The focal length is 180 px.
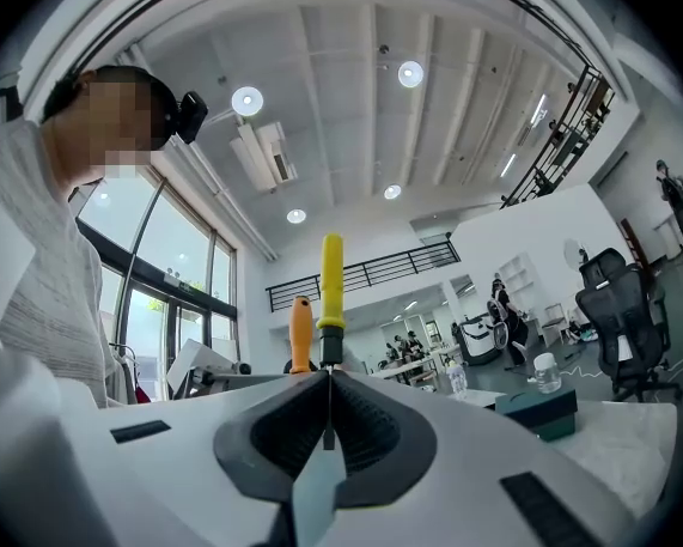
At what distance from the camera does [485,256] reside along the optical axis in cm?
415.5

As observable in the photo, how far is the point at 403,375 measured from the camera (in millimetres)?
2513

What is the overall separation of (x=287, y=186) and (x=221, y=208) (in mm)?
2046

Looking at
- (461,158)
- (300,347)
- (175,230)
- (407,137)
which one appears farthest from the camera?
(461,158)

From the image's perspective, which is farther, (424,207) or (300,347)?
(424,207)

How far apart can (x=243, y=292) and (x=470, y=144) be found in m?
8.666

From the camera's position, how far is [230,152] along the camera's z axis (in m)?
3.391

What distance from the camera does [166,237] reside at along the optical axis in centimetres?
249.6

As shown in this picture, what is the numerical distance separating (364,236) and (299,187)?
8.503 feet

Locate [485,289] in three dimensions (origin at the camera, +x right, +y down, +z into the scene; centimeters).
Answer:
(400.0, 38.6, 430.3)

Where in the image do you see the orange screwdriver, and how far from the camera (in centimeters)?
(300, 333), 18.1 centimeters

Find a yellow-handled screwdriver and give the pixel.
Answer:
(331, 285)

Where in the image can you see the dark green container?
(540, 408)

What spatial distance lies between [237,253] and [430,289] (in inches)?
229.08

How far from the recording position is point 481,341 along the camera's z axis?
3613 mm

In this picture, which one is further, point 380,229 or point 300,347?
point 380,229

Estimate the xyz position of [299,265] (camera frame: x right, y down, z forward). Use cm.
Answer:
(-133.9, -27.5, 567.2)

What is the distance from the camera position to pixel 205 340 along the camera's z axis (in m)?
2.664

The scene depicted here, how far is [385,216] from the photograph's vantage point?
6.234 metres

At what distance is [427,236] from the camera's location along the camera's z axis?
248.82 inches
